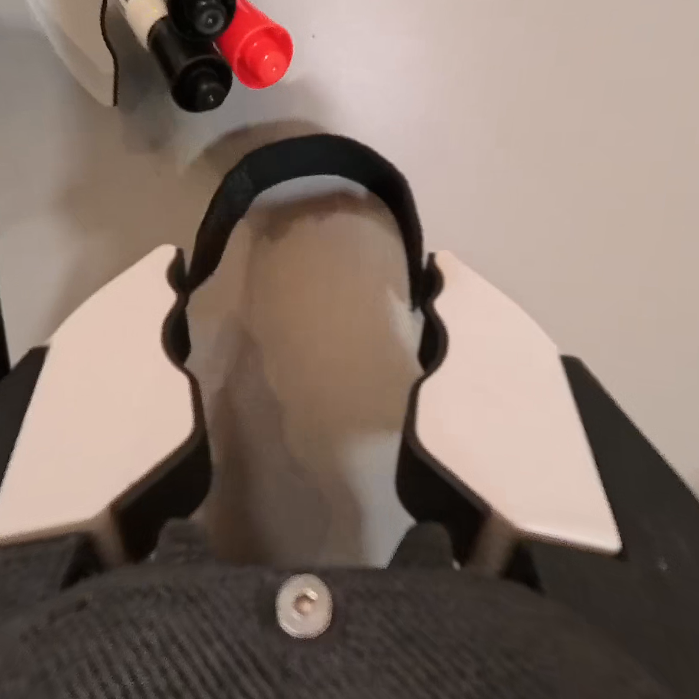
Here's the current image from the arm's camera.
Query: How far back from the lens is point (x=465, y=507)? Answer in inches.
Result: 2.9 in.
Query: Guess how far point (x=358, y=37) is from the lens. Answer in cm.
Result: 18.7 cm.
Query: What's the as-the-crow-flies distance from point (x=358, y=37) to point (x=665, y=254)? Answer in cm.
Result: 14.5 cm.
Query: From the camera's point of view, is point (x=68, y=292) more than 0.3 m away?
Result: No.
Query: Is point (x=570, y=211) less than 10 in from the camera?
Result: Yes.
